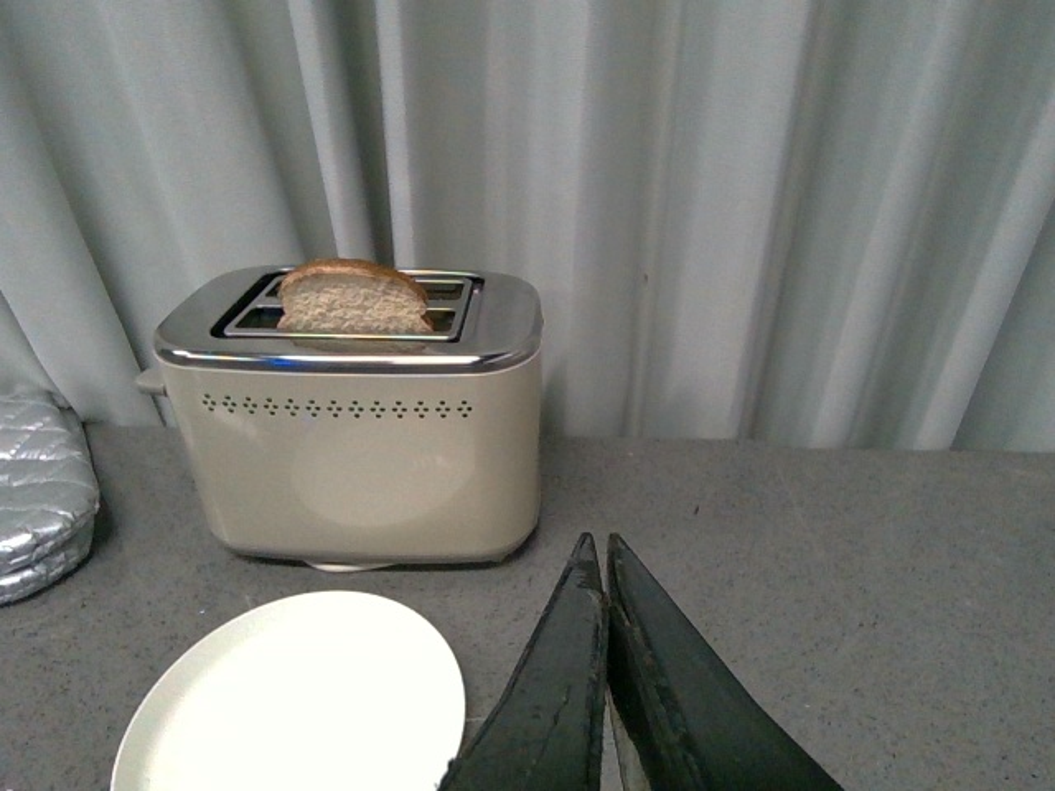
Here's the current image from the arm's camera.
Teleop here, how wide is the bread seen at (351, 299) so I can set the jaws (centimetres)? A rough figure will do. 5
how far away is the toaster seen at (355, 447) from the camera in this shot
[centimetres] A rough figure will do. 42
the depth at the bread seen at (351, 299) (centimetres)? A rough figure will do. 41
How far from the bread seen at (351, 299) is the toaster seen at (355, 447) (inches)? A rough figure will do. 4
